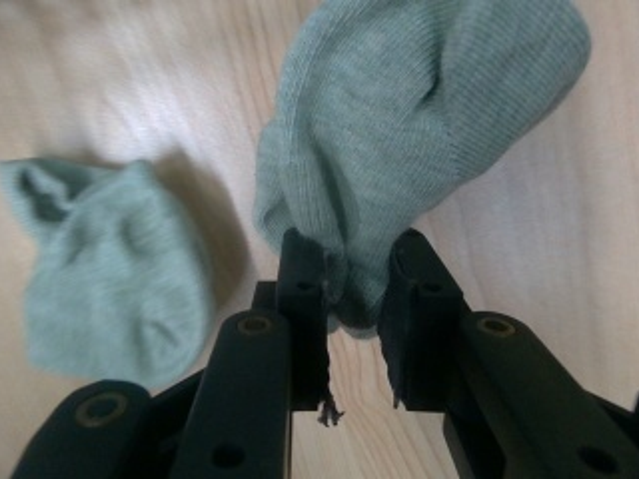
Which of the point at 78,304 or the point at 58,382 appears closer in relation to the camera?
the point at 78,304

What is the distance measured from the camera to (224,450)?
0.049 meters

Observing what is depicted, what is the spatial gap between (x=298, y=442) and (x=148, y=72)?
0.533 ft

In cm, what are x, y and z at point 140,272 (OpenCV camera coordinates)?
(-6.0, 1.1, 14.4)

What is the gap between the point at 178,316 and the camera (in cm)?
14.8

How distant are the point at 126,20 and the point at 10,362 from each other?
0.142m

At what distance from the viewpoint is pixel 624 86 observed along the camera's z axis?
0.515 feet

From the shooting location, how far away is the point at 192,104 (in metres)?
0.149

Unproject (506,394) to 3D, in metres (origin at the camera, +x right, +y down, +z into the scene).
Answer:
(0.025, 0.020, 0.058)

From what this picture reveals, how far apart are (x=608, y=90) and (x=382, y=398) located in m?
0.148

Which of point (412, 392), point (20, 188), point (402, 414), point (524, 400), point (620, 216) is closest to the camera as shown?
point (524, 400)

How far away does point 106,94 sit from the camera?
146 mm

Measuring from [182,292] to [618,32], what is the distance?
17.4cm

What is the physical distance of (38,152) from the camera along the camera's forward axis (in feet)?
0.494

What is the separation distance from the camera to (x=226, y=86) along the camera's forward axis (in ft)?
0.486

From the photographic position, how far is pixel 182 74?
0.146 m
